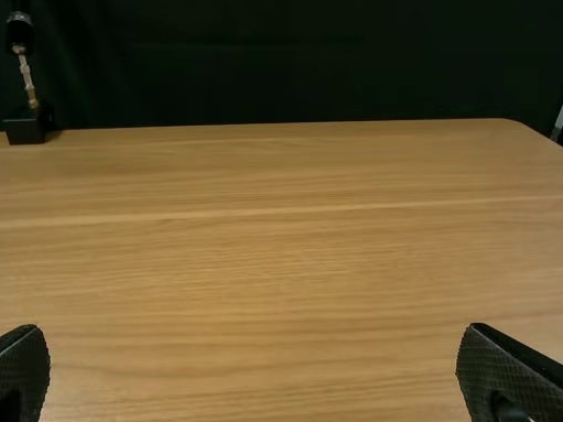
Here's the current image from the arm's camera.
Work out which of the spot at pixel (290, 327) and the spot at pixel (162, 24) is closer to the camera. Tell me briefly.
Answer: The spot at pixel (290, 327).
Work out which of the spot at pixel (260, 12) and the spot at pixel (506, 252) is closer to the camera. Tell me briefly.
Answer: The spot at pixel (506, 252).
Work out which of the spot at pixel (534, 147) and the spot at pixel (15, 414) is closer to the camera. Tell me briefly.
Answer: The spot at pixel (15, 414).
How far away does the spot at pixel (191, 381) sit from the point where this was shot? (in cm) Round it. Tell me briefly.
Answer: Depth: 26 cm.
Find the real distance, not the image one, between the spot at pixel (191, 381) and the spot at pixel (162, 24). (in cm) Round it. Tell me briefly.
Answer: Around 53 cm.
